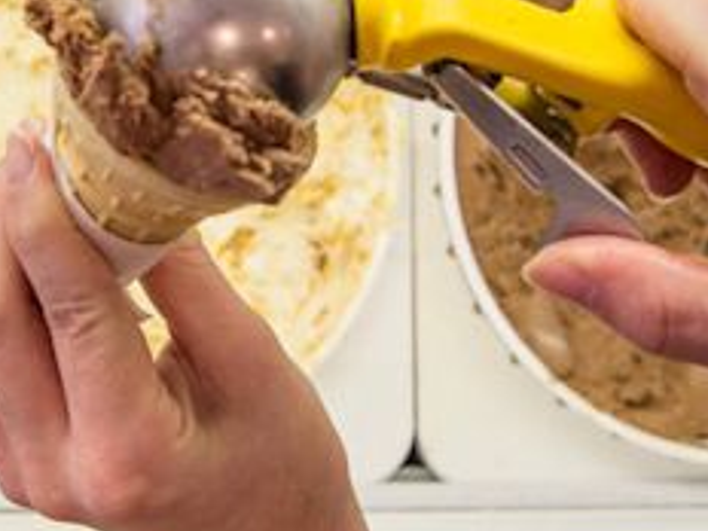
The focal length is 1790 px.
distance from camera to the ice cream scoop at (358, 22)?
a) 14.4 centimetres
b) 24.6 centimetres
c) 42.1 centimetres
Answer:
c
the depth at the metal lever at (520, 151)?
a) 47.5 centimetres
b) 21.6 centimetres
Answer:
a
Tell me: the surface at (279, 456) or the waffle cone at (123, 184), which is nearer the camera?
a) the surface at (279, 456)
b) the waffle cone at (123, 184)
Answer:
b
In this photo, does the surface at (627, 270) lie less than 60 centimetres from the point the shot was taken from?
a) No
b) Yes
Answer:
b
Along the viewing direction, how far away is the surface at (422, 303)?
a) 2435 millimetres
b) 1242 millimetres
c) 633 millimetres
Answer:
c
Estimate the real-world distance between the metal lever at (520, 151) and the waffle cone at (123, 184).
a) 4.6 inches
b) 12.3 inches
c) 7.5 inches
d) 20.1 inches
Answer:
a
